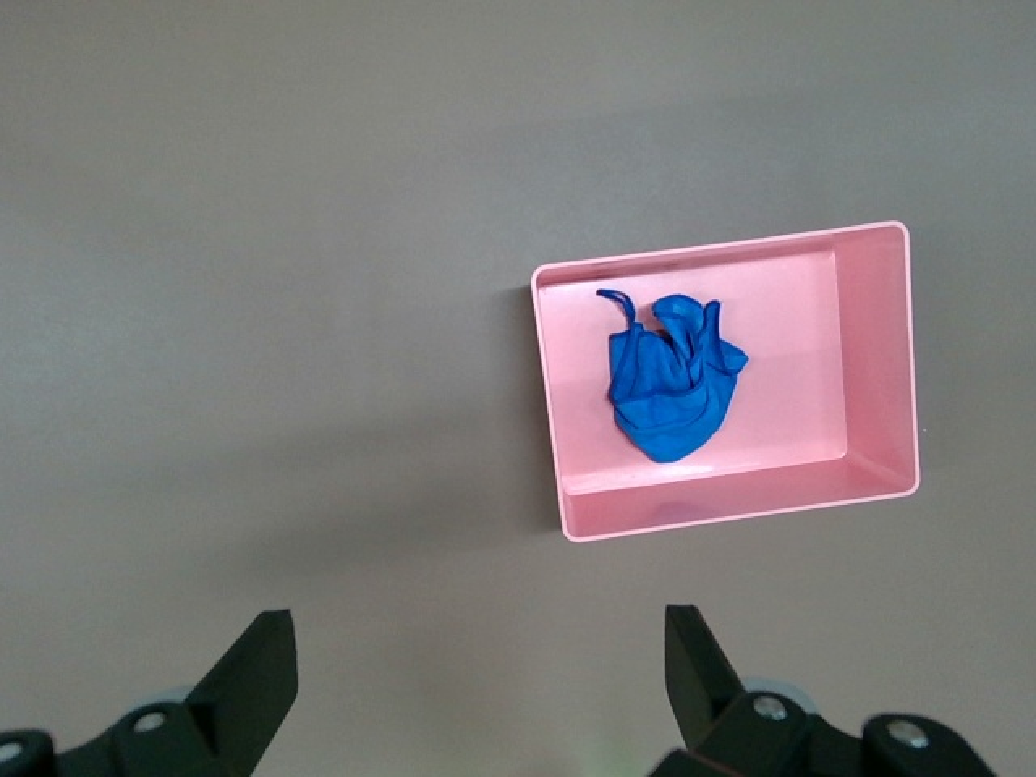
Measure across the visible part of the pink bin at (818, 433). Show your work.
Physical size ~ 33.0 cm
Edges: (548, 405), (911, 359)
Size in the image = sqrt((911 - 548)**2 + (405 - 359)**2) = 366 px
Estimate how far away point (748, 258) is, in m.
0.614
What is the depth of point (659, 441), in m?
0.625
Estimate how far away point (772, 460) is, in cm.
64.8
